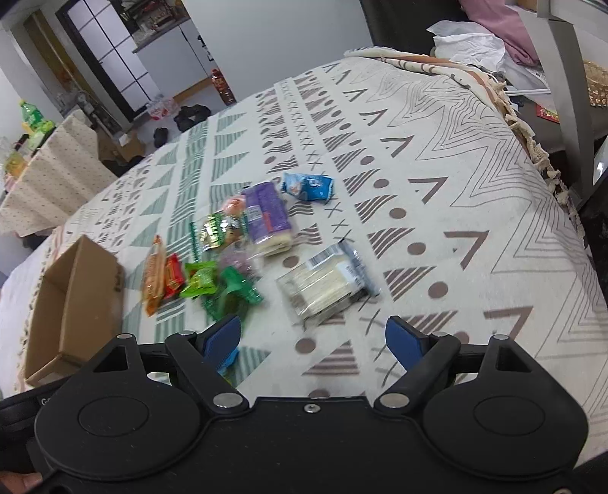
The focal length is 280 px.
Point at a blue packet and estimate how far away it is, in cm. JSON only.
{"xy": [307, 187], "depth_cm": 31.4}
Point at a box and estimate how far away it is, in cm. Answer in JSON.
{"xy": [76, 316], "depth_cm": 23.7}
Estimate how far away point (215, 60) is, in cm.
120.4
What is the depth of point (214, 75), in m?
1.56
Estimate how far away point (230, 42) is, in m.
1.14
